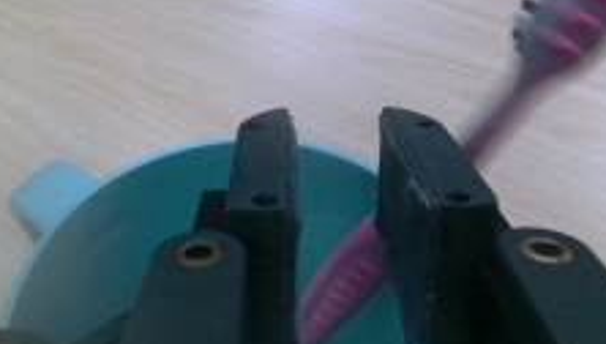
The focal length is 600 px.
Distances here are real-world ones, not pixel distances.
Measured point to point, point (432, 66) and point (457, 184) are 9.1 in apart.
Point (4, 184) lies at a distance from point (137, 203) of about 5.9 in.
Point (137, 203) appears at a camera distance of 5.3 in.
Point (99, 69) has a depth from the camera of 11.7 in.
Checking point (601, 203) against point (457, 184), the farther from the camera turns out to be point (601, 203).
